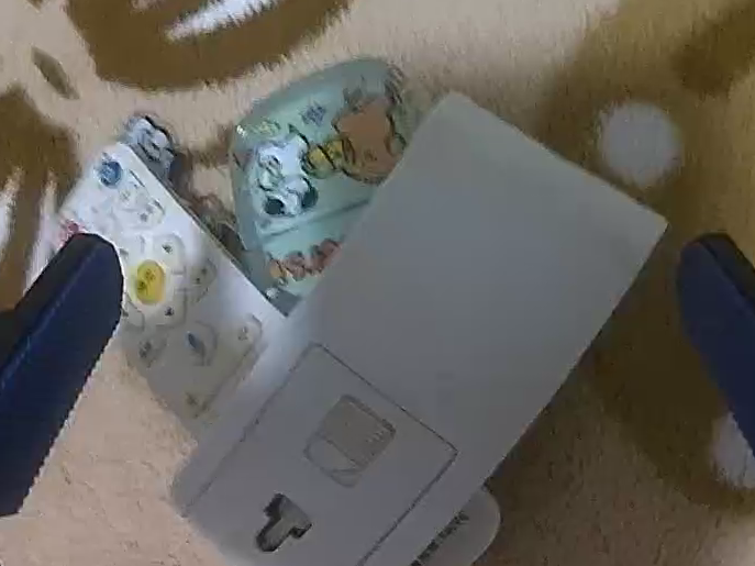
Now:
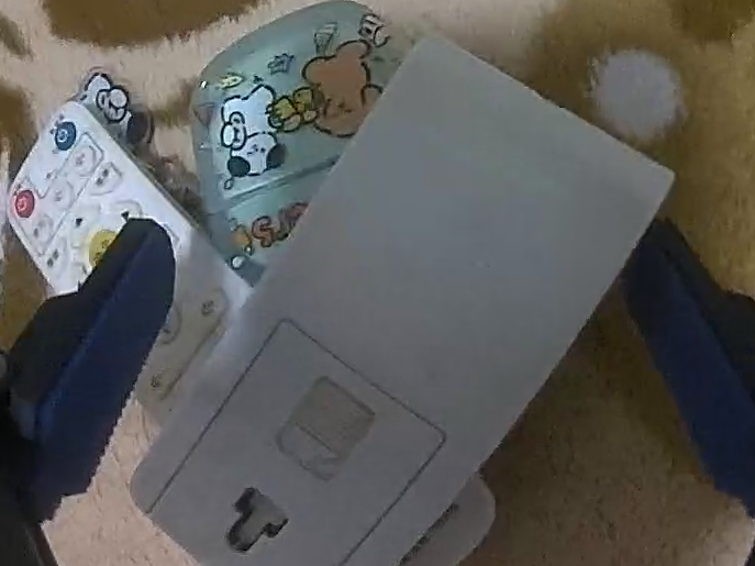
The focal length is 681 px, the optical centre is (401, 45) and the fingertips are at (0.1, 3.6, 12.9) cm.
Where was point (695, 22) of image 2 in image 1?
[694, 75]
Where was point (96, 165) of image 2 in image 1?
[140, 202]
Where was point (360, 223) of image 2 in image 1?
[383, 259]
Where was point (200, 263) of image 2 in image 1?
[234, 293]
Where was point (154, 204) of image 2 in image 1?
[193, 239]
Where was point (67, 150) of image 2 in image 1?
[113, 186]
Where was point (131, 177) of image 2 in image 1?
[173, 213]
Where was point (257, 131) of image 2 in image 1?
[292, 176]
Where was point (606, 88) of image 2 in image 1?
[610, 139]
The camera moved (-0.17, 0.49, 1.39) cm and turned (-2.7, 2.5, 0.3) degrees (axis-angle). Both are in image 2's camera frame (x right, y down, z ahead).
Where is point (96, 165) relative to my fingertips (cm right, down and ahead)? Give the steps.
In image 1: (140, 202)
Lens distortion: too large to triangulate
Depth by eye ~ 15.6 cm
Right of the camera ~ -7.6 cm
Down from the camera ~ 3.0 cm
Offset = (right, down, depth) - fingertips = (-7.6, 3.0, 15.6) - (0.1, 3.6, 12.9) = (-7.7, -0.6, 2.7) cm
Between the fingers? no
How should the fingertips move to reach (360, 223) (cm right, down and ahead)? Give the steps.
In image 1: (383, 259)
Lens distortion: small
Without the rotation = (383, 259) rotated by (2.7, -2.5, -0.3) degrees = (355, 225)
Disparity in x = 355 - 360 = -5 px, too small to triangulate
Depth by eye ~ 10.7 cm
Right of the camera = (x - centre x) * depth / focal length = (360 - 401) * 10.7 / 681 = -0.6 cm
Down from the camera = (y - centre y) * depth / focal length = (223 - 45) * 10.7 / 681 = 2.8 cm
Offset = (right, down, depth) - fingertips = (-0.6, 2.8, 10.7) - (0.1, 3.6, 12.9) = (-0.7, -0.8, -2.2) cm
Between the fingers? maybe
